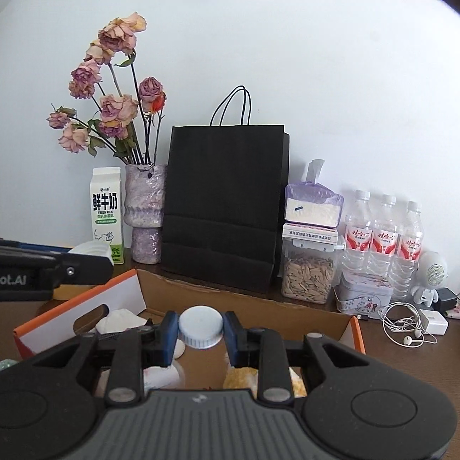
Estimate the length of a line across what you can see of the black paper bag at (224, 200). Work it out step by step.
Actual size ≈ 32.7 cm
Edge pixels: (217, 283), (232, 126)
Apparent size = √((232 − 217)² + (283 − 126)²) = 158 px
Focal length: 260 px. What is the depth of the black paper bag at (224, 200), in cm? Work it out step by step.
Depth = focal length × actual size ÷ apparent size = 260 × 32.7 ÷ 158 = 53.8 cm
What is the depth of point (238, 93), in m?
0.530
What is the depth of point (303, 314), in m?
0.312
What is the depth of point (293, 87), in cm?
48.1
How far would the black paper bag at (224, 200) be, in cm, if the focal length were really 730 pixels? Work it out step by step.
Depth = focal length × actual size ÷ apparent size = 730 × 32.7 ÷ 158 = 151.1 cm
